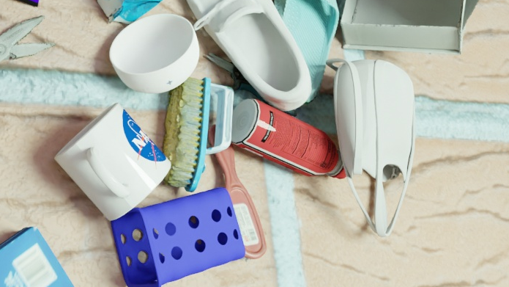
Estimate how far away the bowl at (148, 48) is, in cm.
79.9
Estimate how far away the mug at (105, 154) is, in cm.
71.5
